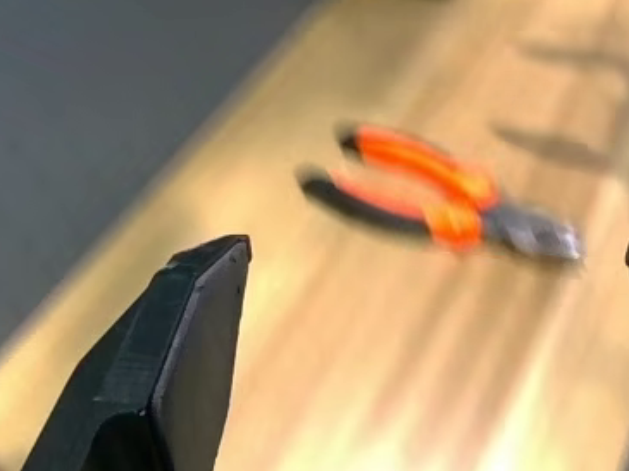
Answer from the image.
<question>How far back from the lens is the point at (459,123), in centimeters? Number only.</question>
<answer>40.4</answer>
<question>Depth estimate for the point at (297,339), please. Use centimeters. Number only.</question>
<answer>33.5</answer>
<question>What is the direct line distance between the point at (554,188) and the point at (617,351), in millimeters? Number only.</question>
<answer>101</answer>
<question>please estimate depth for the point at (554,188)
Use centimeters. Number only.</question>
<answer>36.3</answer>
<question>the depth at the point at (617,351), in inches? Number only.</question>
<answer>11.8</answer>
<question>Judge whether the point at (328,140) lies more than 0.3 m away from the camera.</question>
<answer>Yep</answer>
